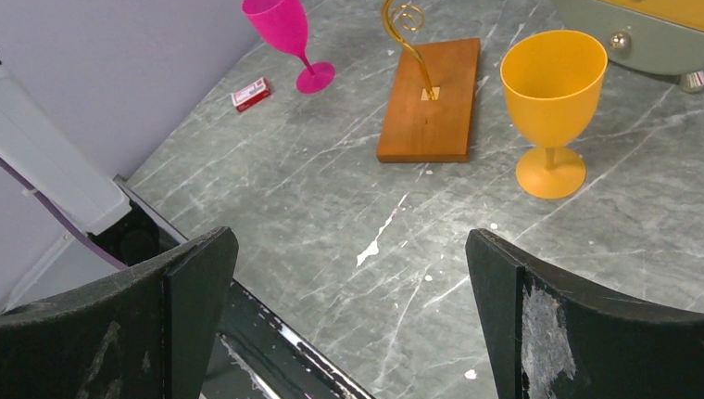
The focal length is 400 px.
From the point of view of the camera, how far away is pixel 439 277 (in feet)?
1.457

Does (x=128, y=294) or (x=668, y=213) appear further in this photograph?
(x=668, y=213)

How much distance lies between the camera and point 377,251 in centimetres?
48.8

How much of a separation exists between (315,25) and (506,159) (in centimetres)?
49.7

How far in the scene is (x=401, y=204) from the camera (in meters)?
0.509

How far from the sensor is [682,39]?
1.277ft

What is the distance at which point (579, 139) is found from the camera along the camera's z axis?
0.463m

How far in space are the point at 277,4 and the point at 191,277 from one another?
58.2 centimetres

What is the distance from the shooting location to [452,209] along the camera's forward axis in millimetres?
479

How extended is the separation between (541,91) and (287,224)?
356 mm

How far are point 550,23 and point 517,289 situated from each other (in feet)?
1.971

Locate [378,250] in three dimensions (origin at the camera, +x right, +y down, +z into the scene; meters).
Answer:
(0.032, 0.062, 0.488)

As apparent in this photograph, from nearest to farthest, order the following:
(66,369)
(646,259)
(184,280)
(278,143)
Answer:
(66,369) → (184,280) → (646,259) → (278,143)

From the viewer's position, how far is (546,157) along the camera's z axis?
0.436m

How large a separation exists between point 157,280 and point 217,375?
17.29 inches

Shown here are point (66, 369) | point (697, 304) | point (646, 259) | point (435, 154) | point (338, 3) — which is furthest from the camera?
point (338, 3)

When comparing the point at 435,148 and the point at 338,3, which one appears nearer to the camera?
the point at 435,148

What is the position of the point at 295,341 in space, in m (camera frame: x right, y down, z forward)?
(-0.064, 0.163, 0.470)

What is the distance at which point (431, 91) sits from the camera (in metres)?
0.549

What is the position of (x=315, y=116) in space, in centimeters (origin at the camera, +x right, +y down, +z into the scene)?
(-5.9, -13.4, 65.1)

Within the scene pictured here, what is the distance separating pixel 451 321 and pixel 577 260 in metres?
0.142

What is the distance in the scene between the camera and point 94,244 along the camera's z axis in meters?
0.449

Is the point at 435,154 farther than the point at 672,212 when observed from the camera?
Yes
